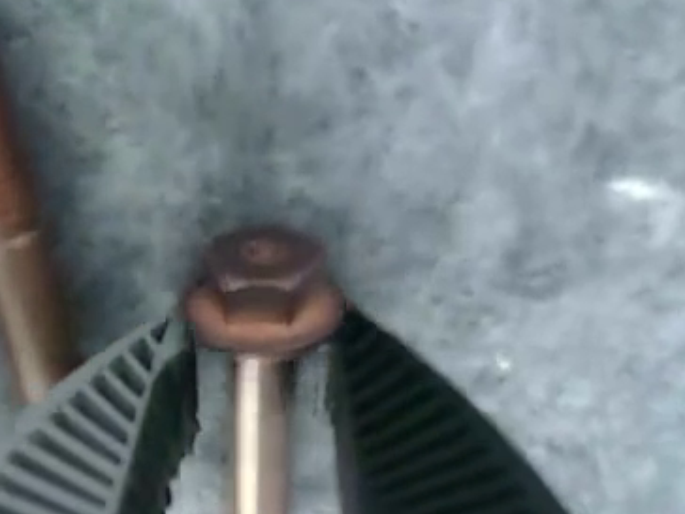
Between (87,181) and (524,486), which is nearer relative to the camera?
(524,486)

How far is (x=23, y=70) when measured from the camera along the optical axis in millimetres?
108

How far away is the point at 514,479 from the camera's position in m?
0.090

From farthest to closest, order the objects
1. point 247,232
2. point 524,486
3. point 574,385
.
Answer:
point 574,385 > point 247,232 > point 524,486

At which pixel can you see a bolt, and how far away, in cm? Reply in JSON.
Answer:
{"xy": [258, 439], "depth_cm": 12.1}

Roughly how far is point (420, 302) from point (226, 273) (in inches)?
1.26

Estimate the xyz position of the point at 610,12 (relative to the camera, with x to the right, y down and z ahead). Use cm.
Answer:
(3.3, -3.0, 10.7)

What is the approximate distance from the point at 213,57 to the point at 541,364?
0.065 metres

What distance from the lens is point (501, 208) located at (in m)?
0.117

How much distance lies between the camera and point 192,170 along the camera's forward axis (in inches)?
4.47

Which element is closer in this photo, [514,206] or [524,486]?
[524,486]

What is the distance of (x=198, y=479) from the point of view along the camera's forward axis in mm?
135

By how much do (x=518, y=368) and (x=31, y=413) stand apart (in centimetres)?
6.9

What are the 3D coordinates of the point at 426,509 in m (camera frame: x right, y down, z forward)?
(0.008, 0.025, 0.087)

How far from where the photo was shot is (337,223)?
0.118 metres

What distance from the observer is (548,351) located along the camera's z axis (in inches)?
5.01

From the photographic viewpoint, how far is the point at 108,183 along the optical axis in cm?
11.4
